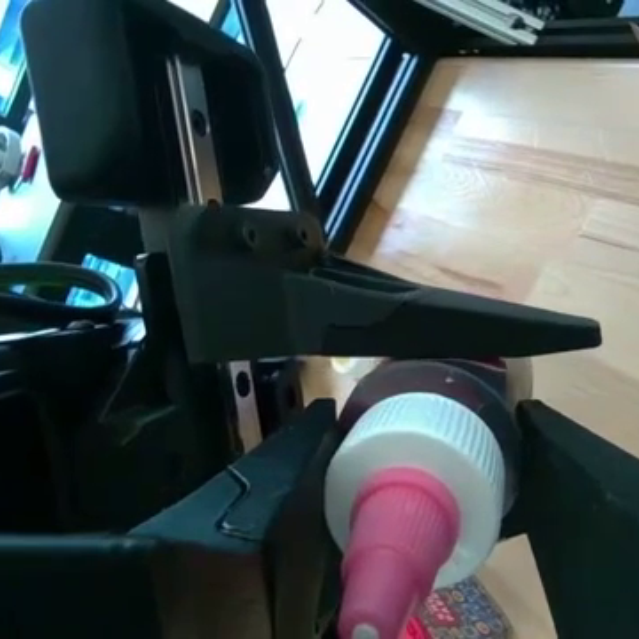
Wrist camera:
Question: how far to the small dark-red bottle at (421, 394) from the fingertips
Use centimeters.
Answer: 2.0 centimeters from the fingertips.

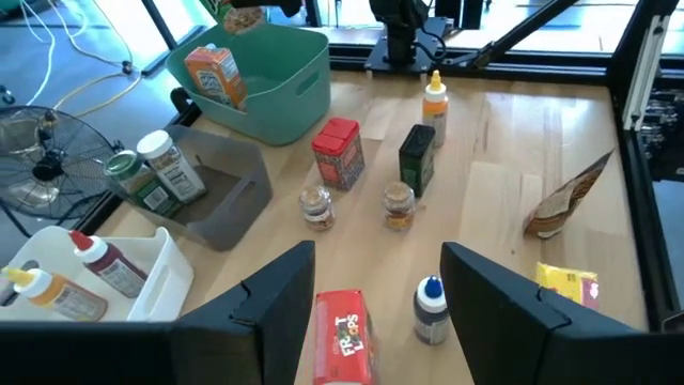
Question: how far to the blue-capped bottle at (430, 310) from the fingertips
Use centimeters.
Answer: 20.8 centimeters from the fingertips.

